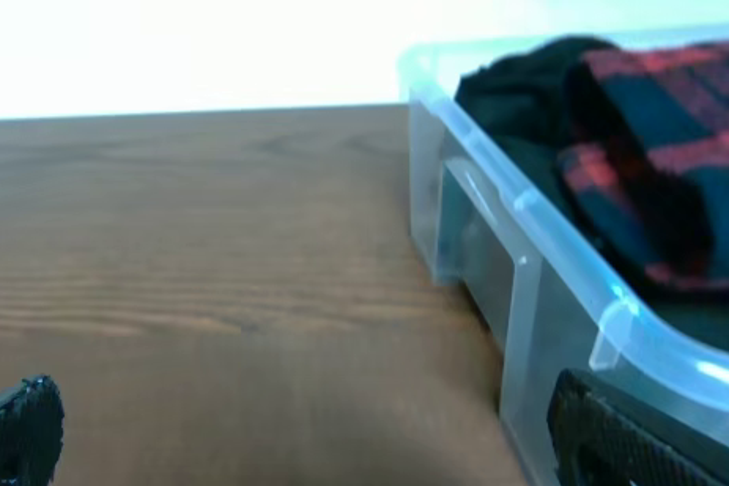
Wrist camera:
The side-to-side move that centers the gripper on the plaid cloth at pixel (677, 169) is 5.8 in right.
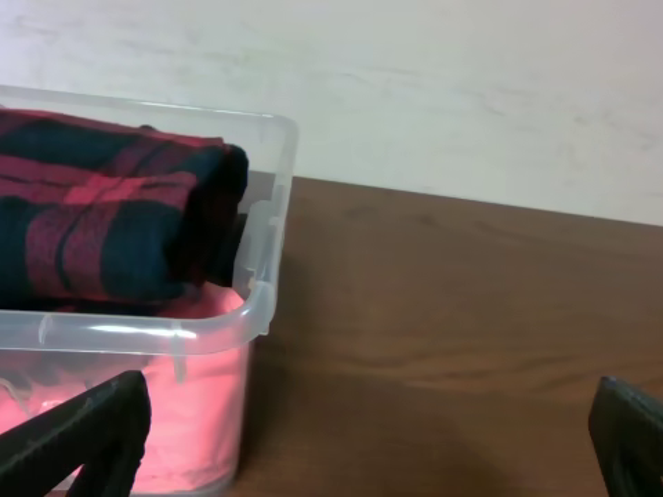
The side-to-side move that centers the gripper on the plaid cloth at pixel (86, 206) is 4.4 in left.
